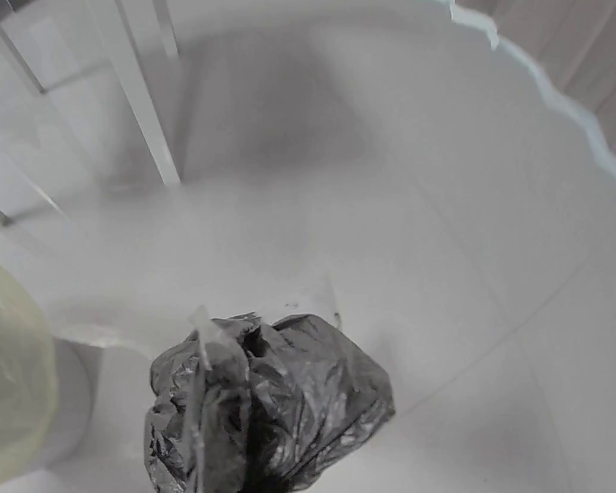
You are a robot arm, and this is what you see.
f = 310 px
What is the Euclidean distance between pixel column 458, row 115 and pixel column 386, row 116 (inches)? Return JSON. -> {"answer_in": 6.4}
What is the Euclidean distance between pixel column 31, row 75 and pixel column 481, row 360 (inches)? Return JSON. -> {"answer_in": 39.2}
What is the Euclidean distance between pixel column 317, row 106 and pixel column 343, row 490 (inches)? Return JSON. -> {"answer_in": 22.7}
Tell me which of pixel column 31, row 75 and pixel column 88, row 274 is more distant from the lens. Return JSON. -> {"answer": "pixel column 31, row 75"}
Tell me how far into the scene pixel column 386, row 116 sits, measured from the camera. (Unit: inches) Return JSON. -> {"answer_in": 21.9}
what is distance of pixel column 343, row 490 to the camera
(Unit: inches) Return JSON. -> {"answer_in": 11.4}
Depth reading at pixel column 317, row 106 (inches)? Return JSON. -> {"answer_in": 21.4}
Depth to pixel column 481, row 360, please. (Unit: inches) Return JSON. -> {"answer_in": 15.2}
